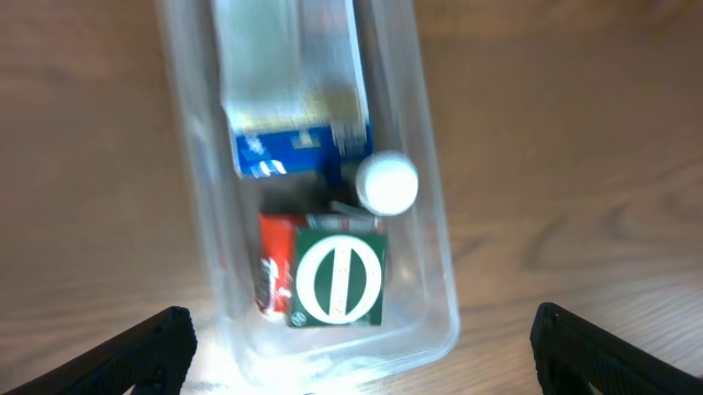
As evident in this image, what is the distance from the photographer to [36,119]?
0.249m

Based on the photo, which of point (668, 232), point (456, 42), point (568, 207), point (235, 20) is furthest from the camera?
point (668, 232)

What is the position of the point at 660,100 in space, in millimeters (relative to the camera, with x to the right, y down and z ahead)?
(310, -99, 357)

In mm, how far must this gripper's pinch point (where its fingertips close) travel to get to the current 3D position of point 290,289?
138

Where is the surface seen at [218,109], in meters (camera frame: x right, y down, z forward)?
(-0.105, -0.068, 0.273)

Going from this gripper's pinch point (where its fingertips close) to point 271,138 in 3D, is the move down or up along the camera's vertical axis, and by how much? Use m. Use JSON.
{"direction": "up", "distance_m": 0.075}

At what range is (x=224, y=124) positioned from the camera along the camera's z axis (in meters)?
0.274

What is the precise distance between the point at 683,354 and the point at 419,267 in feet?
0.999

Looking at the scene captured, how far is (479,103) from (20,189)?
361 mm

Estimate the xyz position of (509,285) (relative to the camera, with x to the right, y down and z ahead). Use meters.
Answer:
(0.141, 0.080, 0.323)

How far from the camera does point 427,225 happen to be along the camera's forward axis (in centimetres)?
30.7

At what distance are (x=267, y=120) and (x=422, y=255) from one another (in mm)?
168

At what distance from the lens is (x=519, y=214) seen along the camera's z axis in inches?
12.78

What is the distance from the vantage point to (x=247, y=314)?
27.8 cm

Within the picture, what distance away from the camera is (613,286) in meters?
0.345

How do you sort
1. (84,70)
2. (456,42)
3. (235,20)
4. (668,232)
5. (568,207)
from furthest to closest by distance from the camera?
(668,232) > (568,207) > (456,42) > (84,70) > (235,20)

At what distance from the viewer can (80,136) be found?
0.834ft

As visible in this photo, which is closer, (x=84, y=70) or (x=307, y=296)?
(x=307, y=296)

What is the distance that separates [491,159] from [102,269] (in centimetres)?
32.4

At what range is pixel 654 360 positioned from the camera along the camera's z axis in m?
0.064

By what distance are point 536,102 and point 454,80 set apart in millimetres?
84

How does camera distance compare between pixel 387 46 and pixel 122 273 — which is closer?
pixel 122 273

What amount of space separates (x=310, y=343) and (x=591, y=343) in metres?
0.247

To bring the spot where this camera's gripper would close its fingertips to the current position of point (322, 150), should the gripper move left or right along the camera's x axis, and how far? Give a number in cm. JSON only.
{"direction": "left", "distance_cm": 2.2}

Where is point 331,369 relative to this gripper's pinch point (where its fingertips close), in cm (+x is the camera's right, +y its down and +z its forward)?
(-1.8, 10.7, 19.6)

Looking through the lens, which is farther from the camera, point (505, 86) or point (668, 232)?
point (668, 232)

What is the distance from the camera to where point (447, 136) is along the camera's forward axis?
31.1 cm
